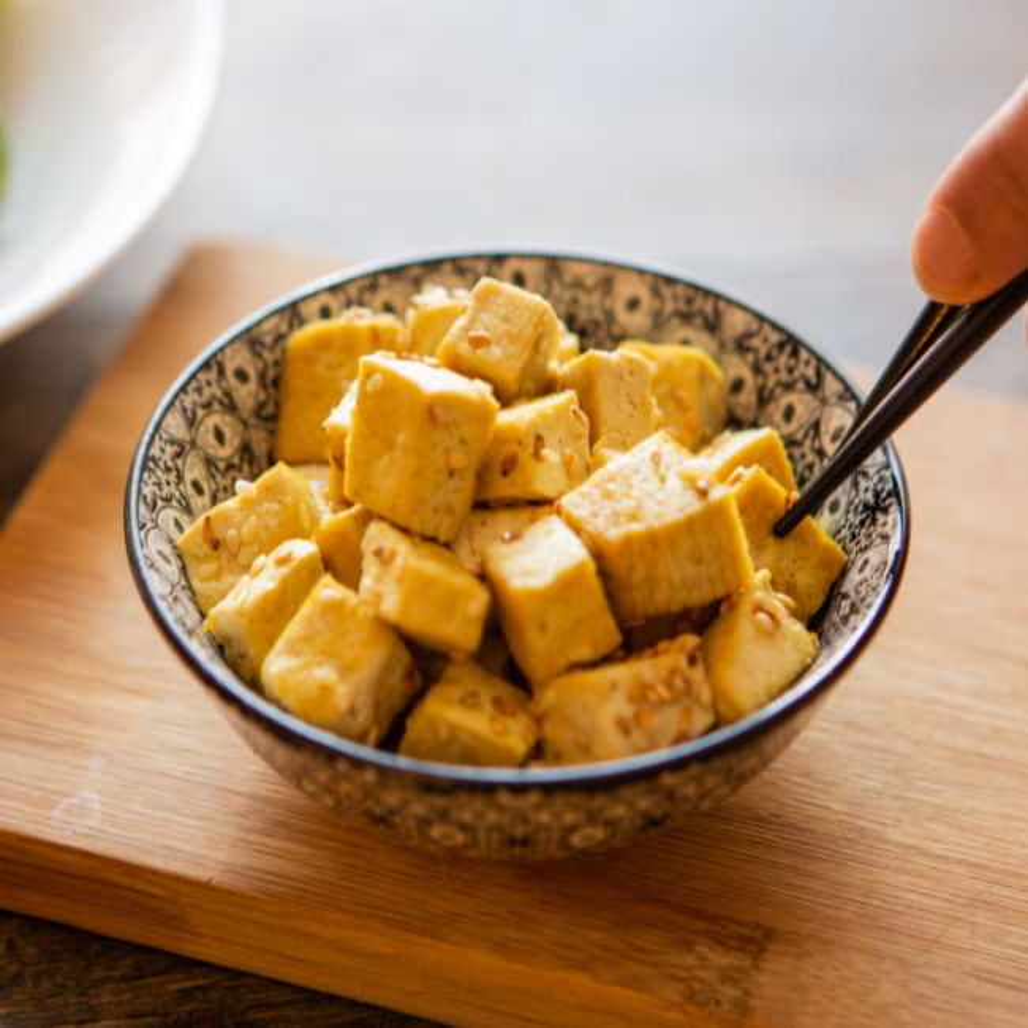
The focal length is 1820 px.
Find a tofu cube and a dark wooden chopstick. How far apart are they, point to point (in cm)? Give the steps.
Tofu cube: pixel (658, 532), depth ≈ 26.8 cm
Dark wooden chopstick: pixel (907, 355), depth ≈ 29.3 cm
Difference across the image ≈ 5.1 cm
Depth difference = 29.3 − 26.8 = 2.5 cm
Distance = √(difference across the image² + depth difference²) = √(5.1² + 2.5²) = 5.7 cm
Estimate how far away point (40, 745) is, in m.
0.31
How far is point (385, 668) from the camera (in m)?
0.27
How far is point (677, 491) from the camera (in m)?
0.27
